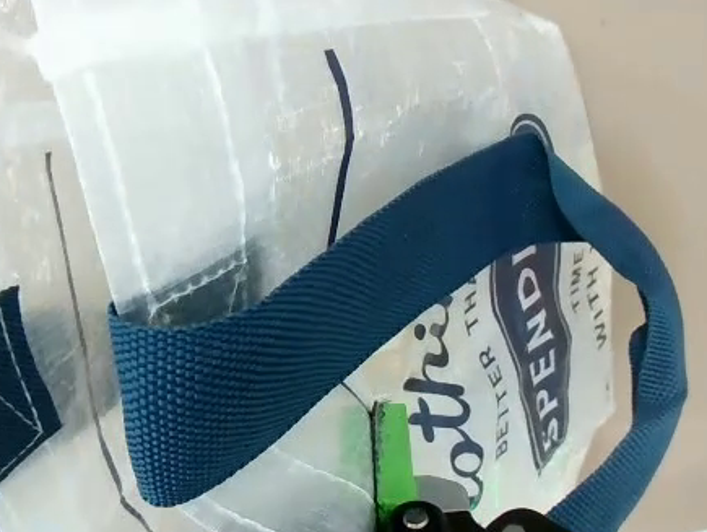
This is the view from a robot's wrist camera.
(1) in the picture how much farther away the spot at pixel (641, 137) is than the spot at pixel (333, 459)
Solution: 7.5 inches.
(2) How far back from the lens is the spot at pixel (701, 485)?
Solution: 13.9 inches.
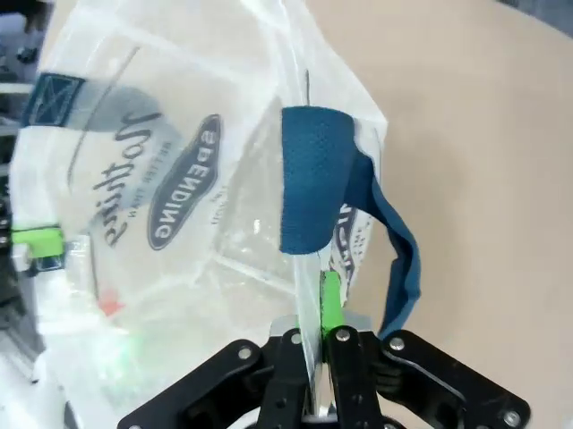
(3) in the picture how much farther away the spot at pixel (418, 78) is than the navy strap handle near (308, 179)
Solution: 8.7 inches.
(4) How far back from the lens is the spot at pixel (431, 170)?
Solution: 13.2 inches.
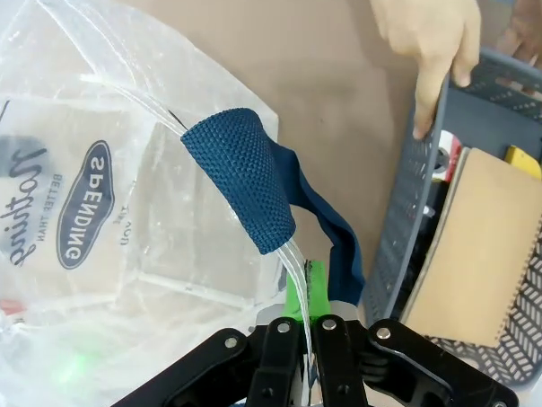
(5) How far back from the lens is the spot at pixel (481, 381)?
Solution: 2.7 inches.
